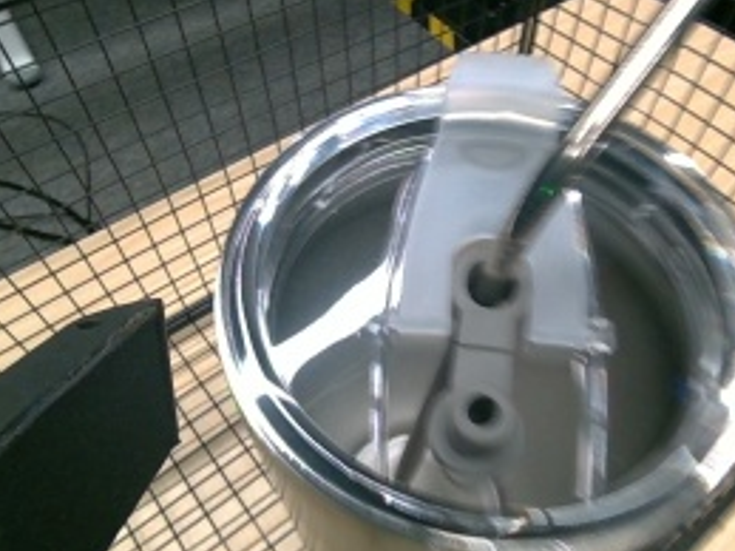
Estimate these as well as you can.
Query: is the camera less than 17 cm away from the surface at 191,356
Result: nope
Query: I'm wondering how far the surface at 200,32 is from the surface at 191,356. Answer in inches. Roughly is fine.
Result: 53 in
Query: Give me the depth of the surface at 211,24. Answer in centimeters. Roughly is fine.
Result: 149 cm
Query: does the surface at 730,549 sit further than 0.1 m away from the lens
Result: yep
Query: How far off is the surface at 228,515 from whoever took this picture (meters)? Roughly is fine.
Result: 0.25 m
